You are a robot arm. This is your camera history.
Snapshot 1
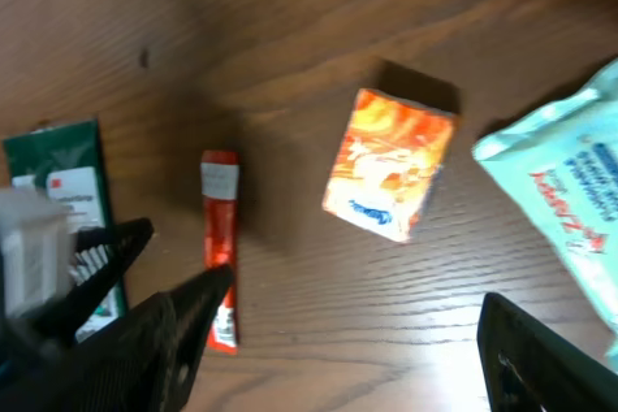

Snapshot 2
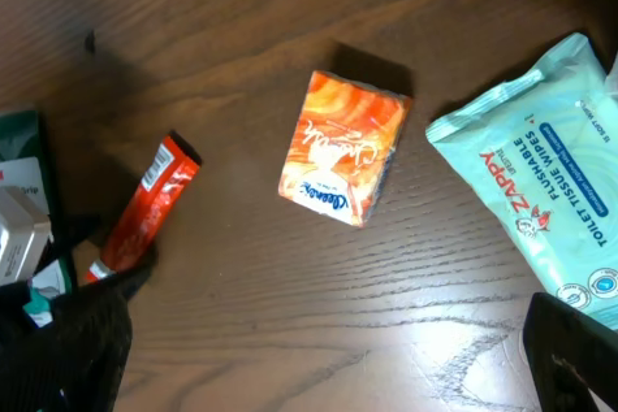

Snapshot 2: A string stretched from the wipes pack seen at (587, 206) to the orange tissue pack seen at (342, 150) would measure 4.6 inches.
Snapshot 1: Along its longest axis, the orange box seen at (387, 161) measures 2.9 inches.
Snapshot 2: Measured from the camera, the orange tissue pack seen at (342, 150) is 8.7 inches away.
